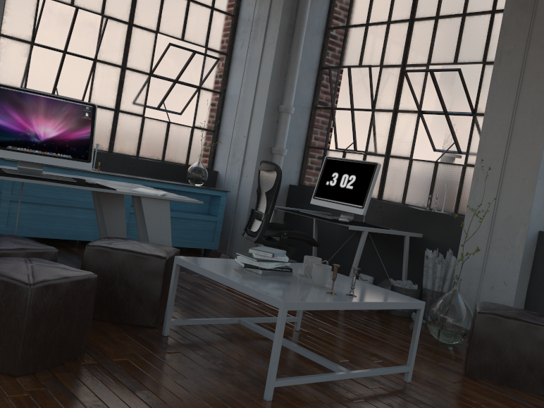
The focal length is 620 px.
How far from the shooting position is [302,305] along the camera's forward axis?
277 cm

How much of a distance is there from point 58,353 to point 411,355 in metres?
1.78

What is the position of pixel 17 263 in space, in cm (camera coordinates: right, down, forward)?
(-112, 26, 280)

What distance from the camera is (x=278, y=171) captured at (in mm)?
4981

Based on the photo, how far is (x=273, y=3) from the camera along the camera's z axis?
267 inches

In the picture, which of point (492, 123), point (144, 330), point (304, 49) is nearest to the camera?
point (144, 330)

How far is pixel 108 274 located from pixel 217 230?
3154mm

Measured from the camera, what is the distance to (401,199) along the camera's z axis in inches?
235

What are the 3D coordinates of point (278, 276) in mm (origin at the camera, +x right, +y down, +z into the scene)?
(37, 390, 3350)

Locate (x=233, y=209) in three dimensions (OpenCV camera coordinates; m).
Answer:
(-0.42, 0.06, 6.97)

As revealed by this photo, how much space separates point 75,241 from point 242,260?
3.35 meters

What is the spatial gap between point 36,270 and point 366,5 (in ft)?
16.4

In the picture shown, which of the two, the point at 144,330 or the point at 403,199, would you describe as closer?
the point at 144,330

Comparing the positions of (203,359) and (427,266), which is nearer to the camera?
(203,359)

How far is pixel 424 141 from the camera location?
118ft

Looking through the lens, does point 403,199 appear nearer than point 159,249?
No

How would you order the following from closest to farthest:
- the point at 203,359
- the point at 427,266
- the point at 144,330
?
the point at 203,359, the point at 144,330, the point at 427,266

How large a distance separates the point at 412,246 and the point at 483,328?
2.03 m

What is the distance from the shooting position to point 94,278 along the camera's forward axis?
291cm

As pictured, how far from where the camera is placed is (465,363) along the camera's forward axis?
3686 mm

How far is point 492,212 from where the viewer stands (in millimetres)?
4817

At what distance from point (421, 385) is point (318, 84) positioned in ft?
14.5

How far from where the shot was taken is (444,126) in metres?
5.78
